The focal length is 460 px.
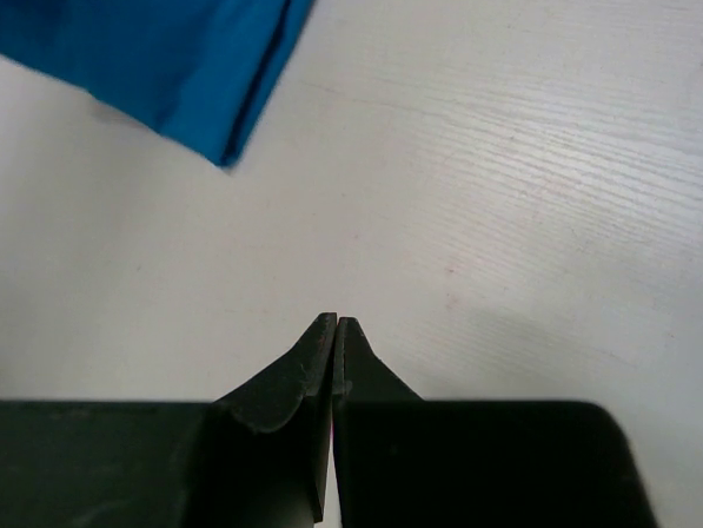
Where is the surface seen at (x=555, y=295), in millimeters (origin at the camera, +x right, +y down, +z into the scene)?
(112, 17, 252)

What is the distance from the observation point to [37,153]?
47.6cm

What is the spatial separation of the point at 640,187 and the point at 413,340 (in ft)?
0.488

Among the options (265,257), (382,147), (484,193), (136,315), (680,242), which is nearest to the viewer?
(680,242)

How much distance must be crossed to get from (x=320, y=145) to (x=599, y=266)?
19.2 centimetres

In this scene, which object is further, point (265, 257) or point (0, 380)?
point (0, 380)

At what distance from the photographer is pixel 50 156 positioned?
1.526 feet

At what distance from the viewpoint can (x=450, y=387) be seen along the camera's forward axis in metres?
0.273

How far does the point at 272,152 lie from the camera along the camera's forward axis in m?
0.341

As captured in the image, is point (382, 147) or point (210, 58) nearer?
point (382, 147)

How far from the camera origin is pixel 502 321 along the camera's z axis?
0.263 m

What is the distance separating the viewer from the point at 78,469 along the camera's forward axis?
32mm

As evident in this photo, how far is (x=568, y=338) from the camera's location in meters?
0.247

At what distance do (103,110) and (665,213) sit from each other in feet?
1.491

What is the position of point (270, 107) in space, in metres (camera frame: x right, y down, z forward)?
(-0.060, -0.115, 0.344)

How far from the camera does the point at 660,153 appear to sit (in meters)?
0.234

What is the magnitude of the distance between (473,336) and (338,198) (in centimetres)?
12.7

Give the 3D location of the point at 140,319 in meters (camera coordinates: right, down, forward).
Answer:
(-0.181, 0.048, 0.394)

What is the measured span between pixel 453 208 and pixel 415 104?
0.072 m

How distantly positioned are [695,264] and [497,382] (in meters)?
0.116

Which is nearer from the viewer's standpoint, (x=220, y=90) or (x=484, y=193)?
(x=484, y=193)

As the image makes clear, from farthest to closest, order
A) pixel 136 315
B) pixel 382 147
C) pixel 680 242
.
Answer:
pixel 136 315 > pixel 382 147 > pixel 680 242

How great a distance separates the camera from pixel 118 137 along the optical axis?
0.420 meters
